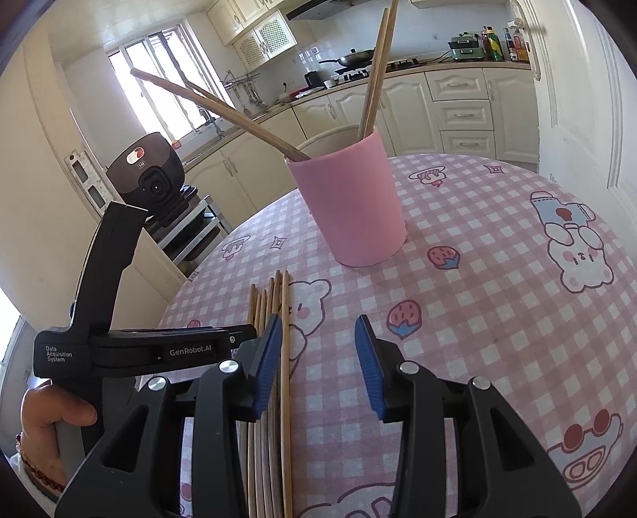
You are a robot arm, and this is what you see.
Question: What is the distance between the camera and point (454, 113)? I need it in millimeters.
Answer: 1235

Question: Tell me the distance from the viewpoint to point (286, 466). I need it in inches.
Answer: 4.5

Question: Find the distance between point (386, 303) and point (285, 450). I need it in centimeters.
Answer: 13.0

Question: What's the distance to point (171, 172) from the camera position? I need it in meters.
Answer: 0.723

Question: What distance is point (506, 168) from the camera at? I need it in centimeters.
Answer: 23.1

